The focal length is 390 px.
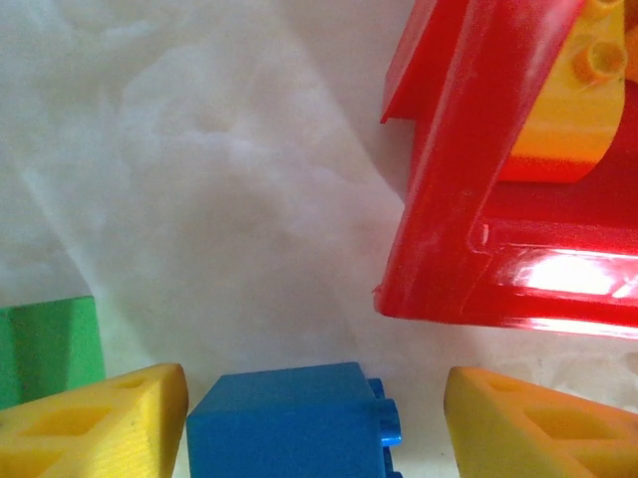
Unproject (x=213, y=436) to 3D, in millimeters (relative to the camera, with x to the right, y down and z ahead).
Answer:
(-19, 38, 77)

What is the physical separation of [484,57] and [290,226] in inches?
2.97

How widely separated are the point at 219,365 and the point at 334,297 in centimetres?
3.7

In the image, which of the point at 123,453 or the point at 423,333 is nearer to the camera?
the point at 123,453

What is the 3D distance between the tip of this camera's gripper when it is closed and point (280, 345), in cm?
1.9

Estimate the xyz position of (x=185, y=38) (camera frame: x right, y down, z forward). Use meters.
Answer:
(-0.037, -0.060, 0.115)

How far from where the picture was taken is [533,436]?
61mm

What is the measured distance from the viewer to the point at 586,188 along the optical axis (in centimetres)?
10.9

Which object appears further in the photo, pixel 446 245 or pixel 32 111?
pixel 32 111

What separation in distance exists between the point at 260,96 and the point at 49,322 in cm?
8.0

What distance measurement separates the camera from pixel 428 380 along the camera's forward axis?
0.356 ft

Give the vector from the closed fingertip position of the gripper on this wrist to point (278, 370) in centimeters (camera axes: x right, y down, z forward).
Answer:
(-1.0, 0.1, 1.4)

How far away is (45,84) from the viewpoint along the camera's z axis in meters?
0.114

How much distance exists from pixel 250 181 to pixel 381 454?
7.6 centimetres

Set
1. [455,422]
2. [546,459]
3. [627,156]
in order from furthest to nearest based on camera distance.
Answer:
[627,156], [455,422], [546,459]

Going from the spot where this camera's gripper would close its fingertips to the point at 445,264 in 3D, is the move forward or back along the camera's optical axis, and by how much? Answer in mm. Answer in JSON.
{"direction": "back", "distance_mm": 28}

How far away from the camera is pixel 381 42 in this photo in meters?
0.114

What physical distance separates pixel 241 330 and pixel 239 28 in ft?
0.288

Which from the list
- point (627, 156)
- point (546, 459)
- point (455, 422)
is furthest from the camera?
point (627, 156)

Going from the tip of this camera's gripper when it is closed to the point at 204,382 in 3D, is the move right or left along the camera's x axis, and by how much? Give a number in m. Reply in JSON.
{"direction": "left", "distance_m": 0.031}

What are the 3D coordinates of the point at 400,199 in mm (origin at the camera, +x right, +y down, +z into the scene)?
(25, -12, 112)

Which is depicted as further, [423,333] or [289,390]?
[423,333]

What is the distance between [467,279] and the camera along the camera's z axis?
0.225ft

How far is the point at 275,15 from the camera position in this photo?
0.115m

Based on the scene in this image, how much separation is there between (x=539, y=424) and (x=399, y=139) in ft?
0.253

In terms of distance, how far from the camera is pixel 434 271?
0.220 feet

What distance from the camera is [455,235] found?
6.1 cm
